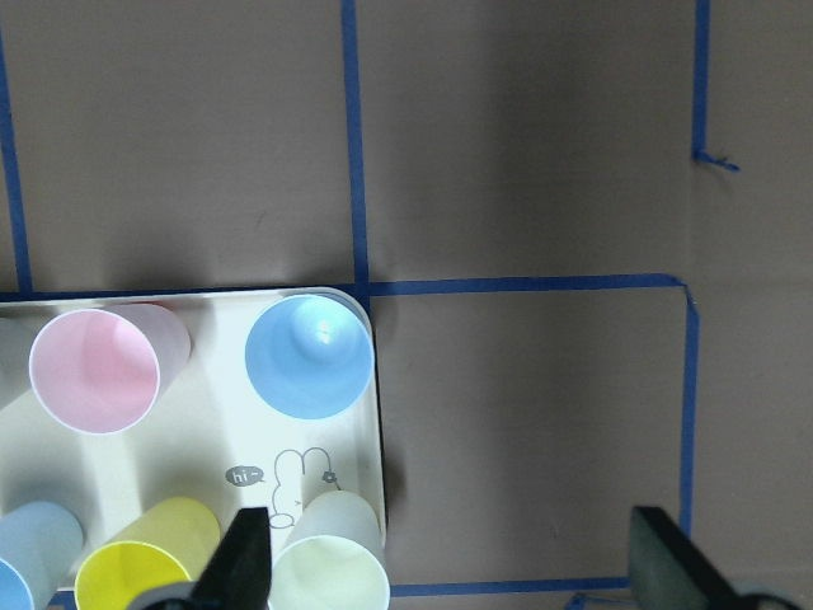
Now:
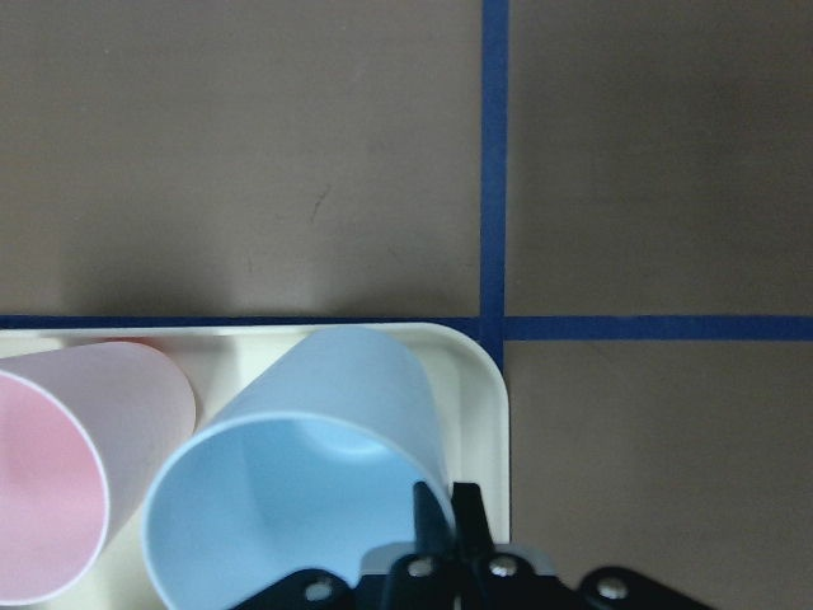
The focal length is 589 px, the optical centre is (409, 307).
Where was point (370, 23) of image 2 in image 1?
[285, 120]
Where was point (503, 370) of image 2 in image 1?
[370, 313]
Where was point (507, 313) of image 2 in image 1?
[370, 280]
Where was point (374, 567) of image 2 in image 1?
moved
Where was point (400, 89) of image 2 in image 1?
[304, 156]
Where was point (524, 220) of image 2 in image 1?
[376, 228]
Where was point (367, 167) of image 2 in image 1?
[287, 199]
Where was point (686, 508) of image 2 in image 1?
[476, 387]
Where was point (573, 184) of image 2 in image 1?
[402, 208]
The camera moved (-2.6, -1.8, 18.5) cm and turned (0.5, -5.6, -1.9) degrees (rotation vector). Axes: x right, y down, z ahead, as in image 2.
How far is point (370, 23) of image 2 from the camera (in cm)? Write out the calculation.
Match in image 1: (285, 120)
Lens distortion: small
With the camera's turn undone = (285, 120) rotated by (-0.5, 5.6, 1.9) degrees = (350, 125)
Shift in y = 125 − 23 = 102 px
Pixels from centre = 125 − 307 = -182 px
Depth = (focal length × move down − pixels from centre × move ahead) / shift = (589 × (-1.8) − (-182) × 18.5) / 102 = (-1060.2 − (-3367)) / 102 = 2306.8 / 102 = 22.6 cm
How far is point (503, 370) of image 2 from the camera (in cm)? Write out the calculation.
Match in image 1: (370, 313)
Lens distortion: small
With the camera's turn undone = (370, 313) rotated by (-0.5, 5.6, 1.9) degrees = (427, 318)
Shift in x = 427 − 503 = -76 px
Pixels from centre = 427 − 409 = 18 px
Depth = (focal length × move right − pixels from centre × move ahead) / shift = (589 × (-2.6) − 18 × 18.5) / (-76) = (-1531.4 − 333) / (-76) = -1864.4 / (-76) = 24.5 cm
